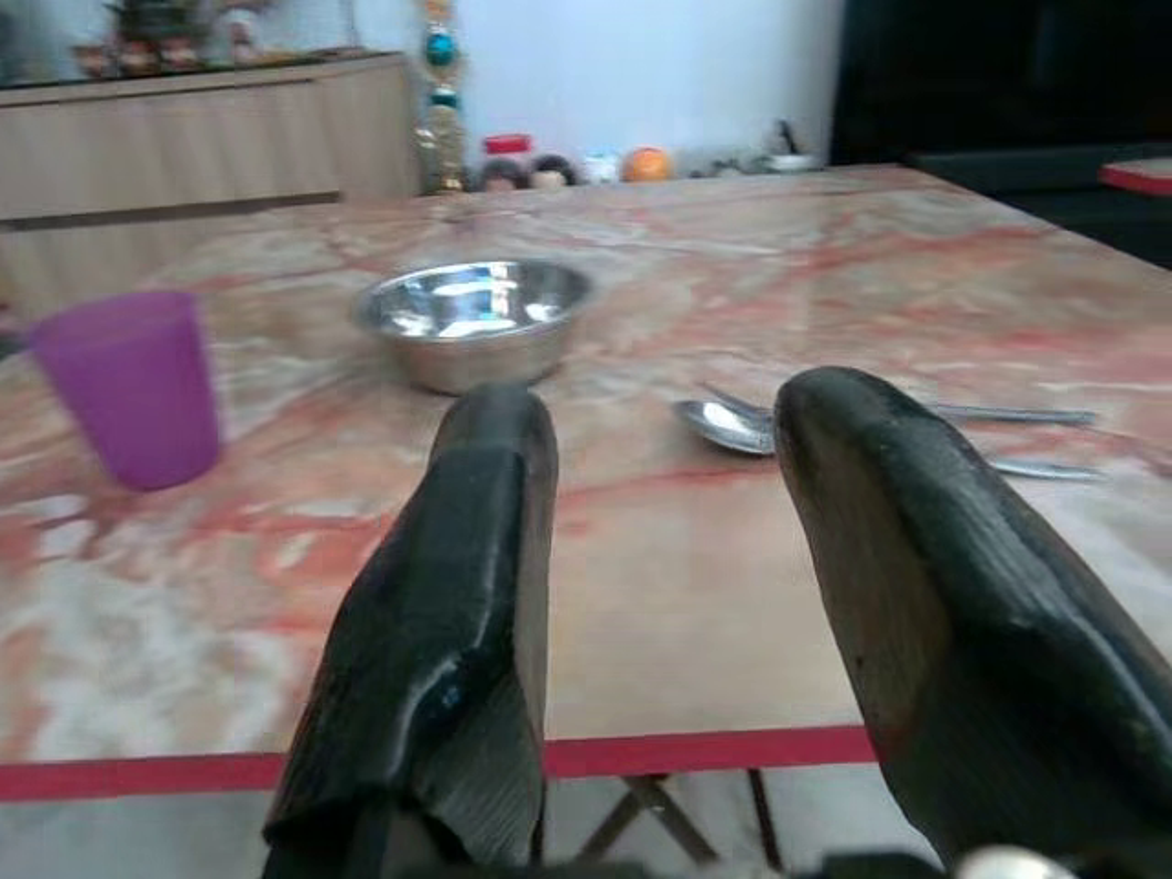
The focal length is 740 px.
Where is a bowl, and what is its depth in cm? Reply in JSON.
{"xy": [475, 315], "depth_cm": 48.3}
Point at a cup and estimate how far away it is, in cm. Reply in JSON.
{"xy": [130, 385], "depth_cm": 33.0}
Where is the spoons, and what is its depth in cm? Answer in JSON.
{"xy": [733, 425], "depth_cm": 34.3}
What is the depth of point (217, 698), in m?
0.244
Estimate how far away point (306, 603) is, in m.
0.282
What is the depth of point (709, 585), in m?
0.276
